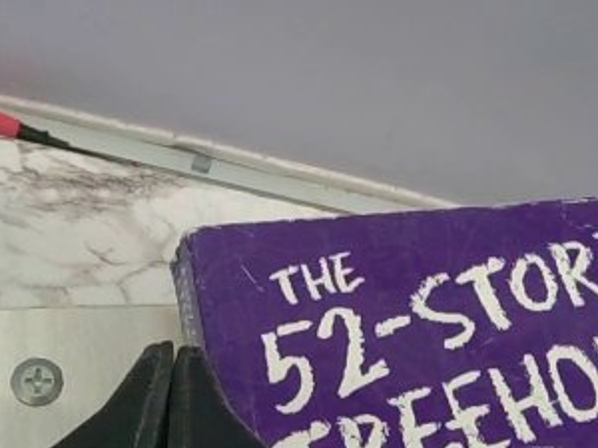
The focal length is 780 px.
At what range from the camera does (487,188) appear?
0.699m

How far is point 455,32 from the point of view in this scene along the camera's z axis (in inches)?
21.64

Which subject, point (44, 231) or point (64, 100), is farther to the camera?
point (64, 100)

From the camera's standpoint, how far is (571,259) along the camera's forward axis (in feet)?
0.596

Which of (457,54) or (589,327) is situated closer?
(589,327)

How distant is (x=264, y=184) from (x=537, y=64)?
0.232 meters

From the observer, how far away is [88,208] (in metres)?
0.598

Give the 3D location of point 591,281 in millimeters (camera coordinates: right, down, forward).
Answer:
(64, 13, 180)

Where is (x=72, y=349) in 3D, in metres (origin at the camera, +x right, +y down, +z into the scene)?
(-0.055, 0.030, 0.183)

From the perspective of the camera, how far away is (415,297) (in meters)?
0.166

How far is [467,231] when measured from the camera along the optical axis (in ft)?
0.584

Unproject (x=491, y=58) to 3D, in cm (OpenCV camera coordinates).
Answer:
(13.3, -11.5, 57.0)

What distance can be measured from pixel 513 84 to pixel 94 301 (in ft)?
1.127

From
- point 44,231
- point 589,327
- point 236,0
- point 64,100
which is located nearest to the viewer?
point 589,327

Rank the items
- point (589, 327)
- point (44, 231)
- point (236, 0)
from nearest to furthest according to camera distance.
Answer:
point (589, 327)
point (236, 0)
point (44, 231)

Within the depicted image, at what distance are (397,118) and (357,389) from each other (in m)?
0.495

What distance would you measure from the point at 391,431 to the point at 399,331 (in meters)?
0.021

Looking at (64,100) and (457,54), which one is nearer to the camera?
(457,54)

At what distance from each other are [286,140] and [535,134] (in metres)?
0.196

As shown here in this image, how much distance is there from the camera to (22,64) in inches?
23.65

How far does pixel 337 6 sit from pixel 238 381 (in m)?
0.427

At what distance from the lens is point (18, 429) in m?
0.170

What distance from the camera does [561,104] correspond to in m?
0.605
